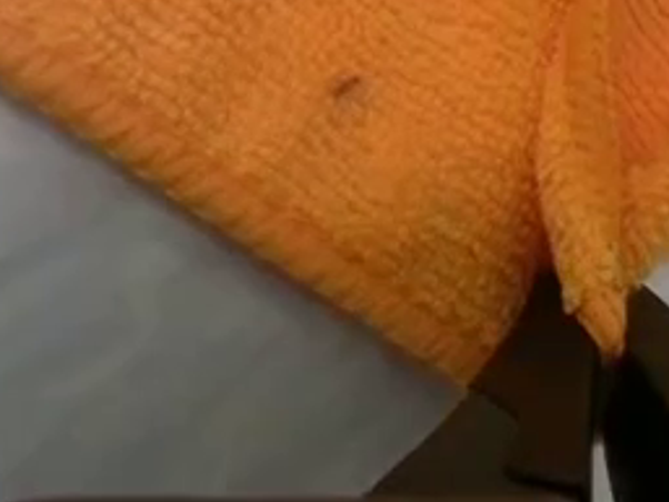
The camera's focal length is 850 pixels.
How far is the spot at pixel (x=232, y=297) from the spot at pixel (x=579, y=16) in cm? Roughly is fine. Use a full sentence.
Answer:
The real-world distance between the spot at pixel (x=232, y=297) and the spot at pixel (x=579, y=16) is approximately 5 cm.
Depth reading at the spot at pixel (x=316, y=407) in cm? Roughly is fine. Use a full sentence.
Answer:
The depth of the spot at pixel (x=316, y=407) is 10 cm.
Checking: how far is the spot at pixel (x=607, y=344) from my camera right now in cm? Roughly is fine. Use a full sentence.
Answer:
The camera sees the spot at pixel (x=607, y=344) at a depth of 8 cm.
